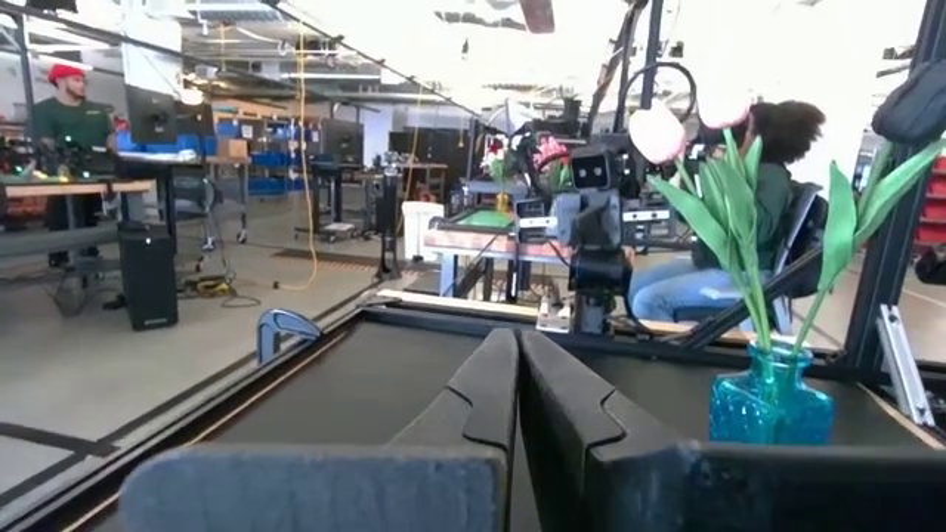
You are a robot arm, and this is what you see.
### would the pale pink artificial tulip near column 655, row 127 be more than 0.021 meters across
yep

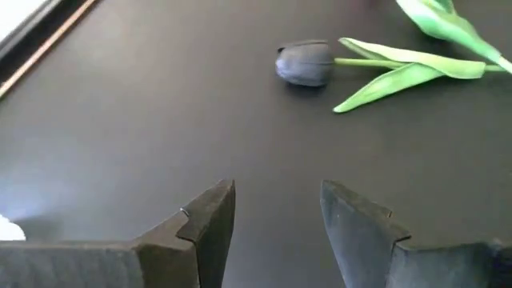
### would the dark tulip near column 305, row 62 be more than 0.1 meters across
nope

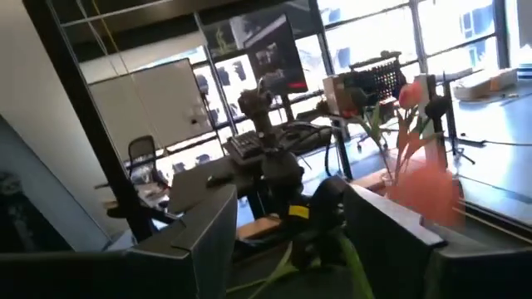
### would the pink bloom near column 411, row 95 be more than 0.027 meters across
yep

